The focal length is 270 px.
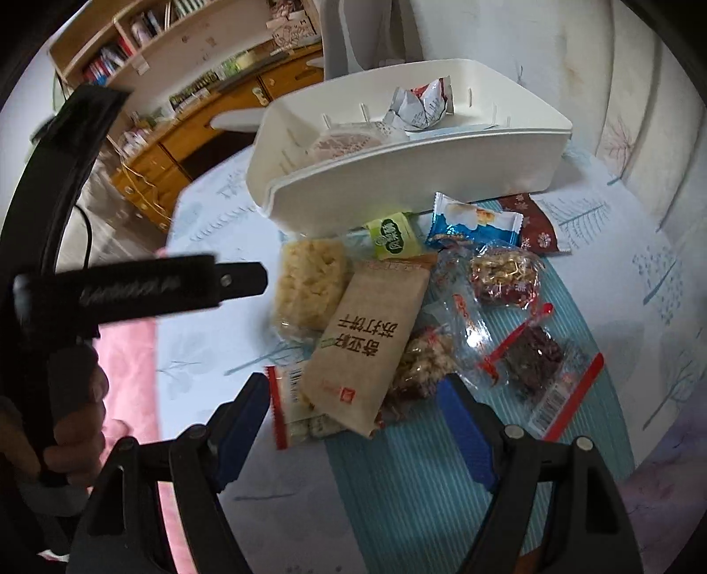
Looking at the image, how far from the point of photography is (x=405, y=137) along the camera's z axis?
0.922 feet

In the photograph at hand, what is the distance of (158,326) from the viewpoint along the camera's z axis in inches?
11.55

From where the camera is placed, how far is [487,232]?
0.198 meters

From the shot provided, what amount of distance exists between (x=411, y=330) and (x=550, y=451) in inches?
4.62

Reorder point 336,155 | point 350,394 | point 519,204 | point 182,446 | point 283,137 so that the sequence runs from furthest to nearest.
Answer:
point 283,137
point 336,155
point 519,204
point 350,394
point 182,446

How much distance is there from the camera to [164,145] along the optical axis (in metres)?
0.786

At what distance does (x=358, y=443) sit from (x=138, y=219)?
1.535 m

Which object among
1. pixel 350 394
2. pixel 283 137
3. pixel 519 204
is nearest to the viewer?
pixel 350 394

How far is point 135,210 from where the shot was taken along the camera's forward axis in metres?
0.983

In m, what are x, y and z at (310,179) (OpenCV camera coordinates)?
(-0.034, -0.096, 0.192)

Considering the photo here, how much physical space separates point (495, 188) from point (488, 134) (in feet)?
0.227

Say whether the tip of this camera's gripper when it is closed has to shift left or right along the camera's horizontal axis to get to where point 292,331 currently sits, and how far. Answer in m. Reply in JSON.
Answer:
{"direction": "left", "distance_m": 0.050}

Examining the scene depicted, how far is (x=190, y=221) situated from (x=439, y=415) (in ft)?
1.463

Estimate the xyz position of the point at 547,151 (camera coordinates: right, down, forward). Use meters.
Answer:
(0.176, -0.140, 0.172)

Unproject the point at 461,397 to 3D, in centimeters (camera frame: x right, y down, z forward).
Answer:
(4.1, 3.6, 9.5)

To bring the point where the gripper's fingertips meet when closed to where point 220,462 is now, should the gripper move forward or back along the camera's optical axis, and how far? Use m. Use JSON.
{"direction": "back", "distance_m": 0.064}

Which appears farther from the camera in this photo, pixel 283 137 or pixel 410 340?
pixel 283 137

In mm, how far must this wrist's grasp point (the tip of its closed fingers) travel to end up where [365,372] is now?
31

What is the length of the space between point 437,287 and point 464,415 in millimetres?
136

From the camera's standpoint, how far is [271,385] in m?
0.205

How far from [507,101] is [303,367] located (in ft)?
1.271

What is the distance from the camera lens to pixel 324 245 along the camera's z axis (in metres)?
0.231

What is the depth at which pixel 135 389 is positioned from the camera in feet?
1.424

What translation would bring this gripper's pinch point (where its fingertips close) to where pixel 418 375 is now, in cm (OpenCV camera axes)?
(3.8, 0.8, 3.0)

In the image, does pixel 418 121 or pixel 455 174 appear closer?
pixel 455 174

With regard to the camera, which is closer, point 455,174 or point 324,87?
point 455,174

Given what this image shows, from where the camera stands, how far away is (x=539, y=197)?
0.224 m
